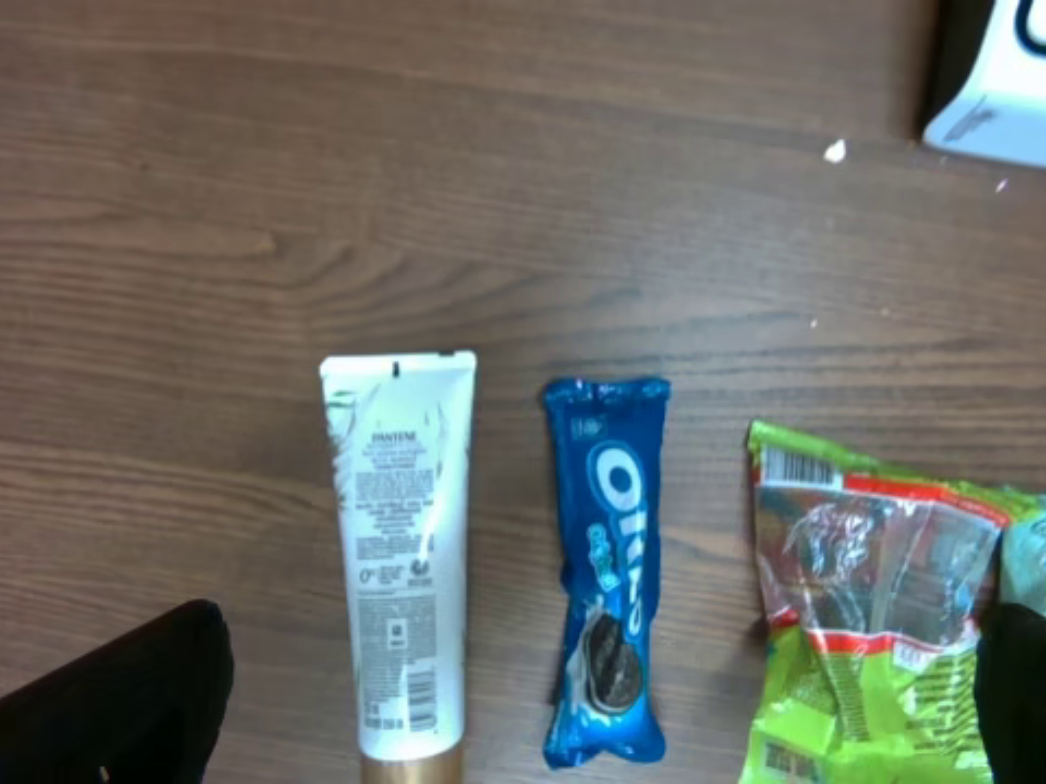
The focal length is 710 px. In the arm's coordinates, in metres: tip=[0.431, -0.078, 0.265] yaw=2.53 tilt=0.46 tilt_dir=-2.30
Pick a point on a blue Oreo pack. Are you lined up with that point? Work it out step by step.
Blue Oreo pack: pixel (602, 414)
Where the gripper would land: (561, 463)
Error right in the picture ≈ 0.020 m
Error up in the picture ≈ 0.024 m
Picture right, in the arm's axes = (cos(yaw), sin(yaw)) = (cos(2.53), sin(2.53)) = (-0.819, 0.574)
Picture up, in the arm's axes = (-sin(yaw), cos(yaw)) = (-0.574, -0.819)
Move = error right · picture right + error up · picture up = 0.020 · (-0.819, 0.574) + 0.024 · (-0.574, -0.819) = (-0.030, -0.008) m
New position = tip + move = (0.431, -0.078) + (-0.030, -0.008) = (0.401, -0.086) m
Distance to move = √((-0.030)² + (-0.008)²) = 0.031 m
Lined up (within 0.02 m)? 0.031 ≥ 0.02, so no
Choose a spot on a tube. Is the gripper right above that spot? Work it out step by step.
Tube: pixel (399, 395)
Where the gripper would land: (561, 463)
Error right in the picture ≈ -0.079 m
Error up in the picture ≈ 0.033 m
Picture right, in the arm's axes = (cos(yaw), sin(yaw)) = (cos(2.53), sin(2.53)) = (-0.819, 0.574)
Picture up, in the arm's axes = (-sin(yaw), cos(yaw)) = (-0.574, -0.819)
Move = error right · picture right + error up · picture up = -0.079 · (-0.819, 0.574) + 0.033 · (-0.574, -0.819) = (0.046, -0.072) m
New position = tip + move = (0.431, -0.078) + (0.046, -0.072) = (0.477, -0.150) m
Distance to move = √(0.046² + (-0.072)²) = 0.085 m
Lined up (within 0.02 m)? 0.085 ≥ 0.02, so no
